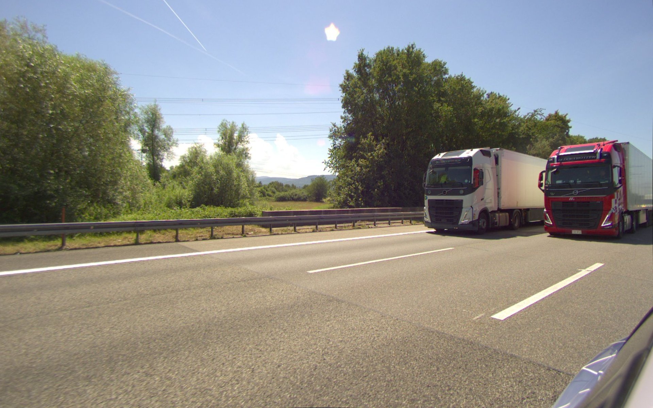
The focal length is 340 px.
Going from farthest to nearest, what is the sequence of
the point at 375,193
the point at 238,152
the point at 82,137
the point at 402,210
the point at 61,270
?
the point at 238,152 → the point at 375,193 → the point at 402,210 → the point at 82,137 → the point at 61,270

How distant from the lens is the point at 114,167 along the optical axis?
17.9 meters

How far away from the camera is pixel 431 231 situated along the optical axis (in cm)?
1579

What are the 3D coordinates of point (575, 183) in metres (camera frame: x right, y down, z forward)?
(10.42, -0.64, 13.88)

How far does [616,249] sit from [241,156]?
37.4 m

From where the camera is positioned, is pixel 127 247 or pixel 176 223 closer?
pixel 127 247

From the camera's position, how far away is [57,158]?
1408cm

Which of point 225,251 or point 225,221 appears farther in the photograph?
point 225,221

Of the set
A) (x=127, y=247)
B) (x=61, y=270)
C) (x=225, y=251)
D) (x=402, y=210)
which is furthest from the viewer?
(x=402, y=210)

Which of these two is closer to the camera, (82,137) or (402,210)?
(82,137)

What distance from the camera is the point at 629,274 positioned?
6.67 m

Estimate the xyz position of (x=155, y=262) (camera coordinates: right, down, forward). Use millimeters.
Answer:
(-3913, 1410, 7945)

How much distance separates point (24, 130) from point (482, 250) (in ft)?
58.7

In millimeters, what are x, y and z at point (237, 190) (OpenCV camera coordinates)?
(-8167, -873, 32663)

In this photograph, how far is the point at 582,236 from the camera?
44.9ft

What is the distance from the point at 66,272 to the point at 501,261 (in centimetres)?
960

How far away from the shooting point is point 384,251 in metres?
9.66

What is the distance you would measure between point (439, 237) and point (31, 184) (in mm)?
16022

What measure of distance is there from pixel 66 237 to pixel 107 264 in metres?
3.92

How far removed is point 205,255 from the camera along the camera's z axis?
893 cm

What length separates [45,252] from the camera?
9.27 m

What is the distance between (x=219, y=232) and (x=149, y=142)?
111ft

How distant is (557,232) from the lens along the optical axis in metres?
15.3
